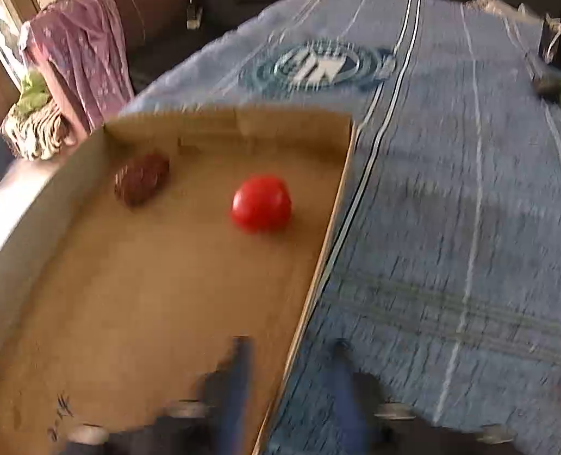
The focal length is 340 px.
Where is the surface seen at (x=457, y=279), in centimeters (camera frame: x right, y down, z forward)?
(8.6, 2.4, 14.5)

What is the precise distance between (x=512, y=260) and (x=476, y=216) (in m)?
0.033

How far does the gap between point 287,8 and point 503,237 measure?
461mm

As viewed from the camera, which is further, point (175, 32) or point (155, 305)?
point (175, 32)

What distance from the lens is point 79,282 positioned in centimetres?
17.9

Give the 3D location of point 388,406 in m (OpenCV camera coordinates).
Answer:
(0.029, 0.047, 0.075)

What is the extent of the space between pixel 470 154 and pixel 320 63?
18.1 centimetres

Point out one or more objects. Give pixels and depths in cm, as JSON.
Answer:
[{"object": "date", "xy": [143, 177], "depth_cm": 21.4}]

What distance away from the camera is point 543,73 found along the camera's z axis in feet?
0.845

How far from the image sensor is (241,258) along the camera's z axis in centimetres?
17.0

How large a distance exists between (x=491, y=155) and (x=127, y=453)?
0.247m

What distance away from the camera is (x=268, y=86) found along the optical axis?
288mm

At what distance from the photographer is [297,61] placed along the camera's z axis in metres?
0.315

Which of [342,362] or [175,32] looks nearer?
[342,362]

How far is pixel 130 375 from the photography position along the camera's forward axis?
13.6cm

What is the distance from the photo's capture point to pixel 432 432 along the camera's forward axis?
62 millimetres

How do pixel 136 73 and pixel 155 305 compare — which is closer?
pixel 155 305

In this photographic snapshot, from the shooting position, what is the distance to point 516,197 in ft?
0.545
